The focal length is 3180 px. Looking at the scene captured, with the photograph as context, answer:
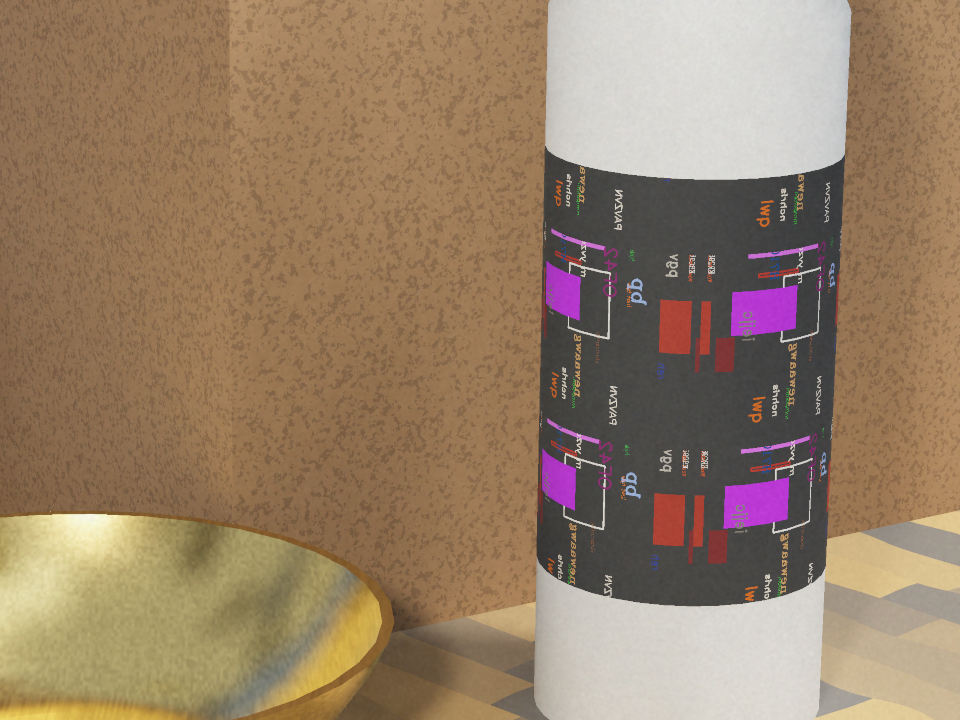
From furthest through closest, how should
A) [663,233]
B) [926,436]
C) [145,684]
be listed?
[926,436] > [145,684] > [663,233]

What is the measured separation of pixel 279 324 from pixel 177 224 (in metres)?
0.04

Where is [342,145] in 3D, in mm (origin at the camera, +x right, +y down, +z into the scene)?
(-37, -57, 846)

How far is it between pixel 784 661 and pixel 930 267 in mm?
200

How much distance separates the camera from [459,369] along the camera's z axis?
0.89 m

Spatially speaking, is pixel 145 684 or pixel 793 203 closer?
pixel 793 203

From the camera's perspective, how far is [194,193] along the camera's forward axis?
847 millimetres

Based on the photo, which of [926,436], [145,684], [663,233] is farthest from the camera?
[926,436]

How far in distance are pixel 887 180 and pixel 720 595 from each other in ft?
0.66

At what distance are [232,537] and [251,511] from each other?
15mm

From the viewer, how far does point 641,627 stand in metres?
0.81

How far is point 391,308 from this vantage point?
0.87m

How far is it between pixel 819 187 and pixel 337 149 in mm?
136

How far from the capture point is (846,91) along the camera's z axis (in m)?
0.80

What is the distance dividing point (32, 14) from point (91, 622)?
0.608 ft

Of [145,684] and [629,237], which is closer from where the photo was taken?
[629,237]

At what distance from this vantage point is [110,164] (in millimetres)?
887

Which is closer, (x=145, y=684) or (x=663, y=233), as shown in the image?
(x=663, y=233)

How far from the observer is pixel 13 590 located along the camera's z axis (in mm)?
846

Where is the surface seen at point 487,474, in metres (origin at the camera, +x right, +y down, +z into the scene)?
(0.002, 0.032, 0.899)

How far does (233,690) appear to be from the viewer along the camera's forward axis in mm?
820

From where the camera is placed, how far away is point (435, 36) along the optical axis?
2.802 feet

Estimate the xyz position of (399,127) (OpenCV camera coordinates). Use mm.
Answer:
(-22, -63, 855)
